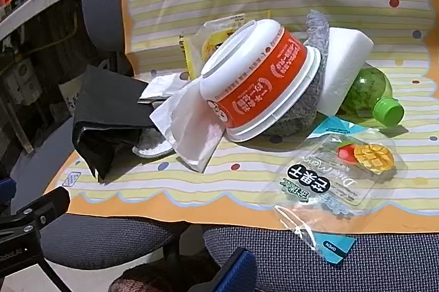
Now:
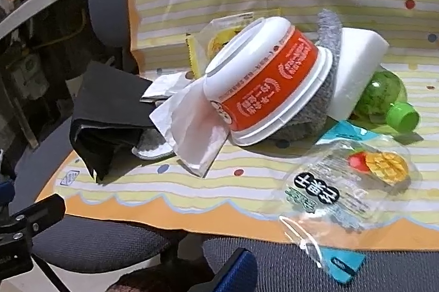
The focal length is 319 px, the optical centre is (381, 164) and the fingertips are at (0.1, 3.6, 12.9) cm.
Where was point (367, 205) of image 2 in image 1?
[355, 193]
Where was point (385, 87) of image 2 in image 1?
[371, 83]
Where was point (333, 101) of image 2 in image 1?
[322, 97]
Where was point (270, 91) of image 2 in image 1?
[263, 90]
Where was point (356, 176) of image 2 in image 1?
[345, 167]
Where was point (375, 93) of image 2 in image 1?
[362, 89]
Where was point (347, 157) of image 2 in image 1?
[337, 150]
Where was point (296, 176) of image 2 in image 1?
[289, 168]
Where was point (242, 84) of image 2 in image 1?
[236, 84]
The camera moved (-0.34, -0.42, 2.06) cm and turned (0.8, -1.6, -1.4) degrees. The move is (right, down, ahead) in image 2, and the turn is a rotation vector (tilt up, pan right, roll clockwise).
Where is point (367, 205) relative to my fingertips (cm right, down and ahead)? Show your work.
Match in image 1: (355, 193)
Lens distortion: small
Corrected for the turn = (355, 193) rotated by (-0.8, 1.6, 1.4) degrees = (363, 197)
Parallax in y = 197 - 205 = -8 px, too small to triangulate
Depth by eye ~ 26.1 cm
Right of the camera = (x - centre x) * depth / focal length = (367 - 381) * 26.1 / 319 = -1.1 cm
Down from the camera = (y - centre y) * depth / focal length = (205 - 164) * 26.1 / 319 = 3.4 cm
Offset = (right, down, depth) - fingertips = (-1.1, 3.4, 26.1) - (0.1, 3.6, 12.9) = (-1.2, -0.2, 13.2) cm
Between the fingers? no
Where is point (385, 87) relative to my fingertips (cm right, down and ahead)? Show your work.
Match in image 1: (371, 83)
Lens distortion: small
Corrected for the turn = (371, 83) rotated by (-0.8, 1.6, 1.4) degrees = (382, 88)
Parallax in x = 382 - 385 = -3 px, too small to triangulate
Depth by eye ~ 35.1 cm
Right of the camera = (x - centre x) * depth / focal length = (385 - 381) * 35.1 / 319 = 0.4 cm
Down from the camera = (y - centre y) * depth / focal length = (87 - 164) * 35.1 / 319 = -8.5 cm
Offset = (right, down, depth) - fingertips = (0.4, -8.5, 35.1) - (0.1, 3.6, 12.9) = (0.3, -12.1, 22.2) cm
Between the fingers? no
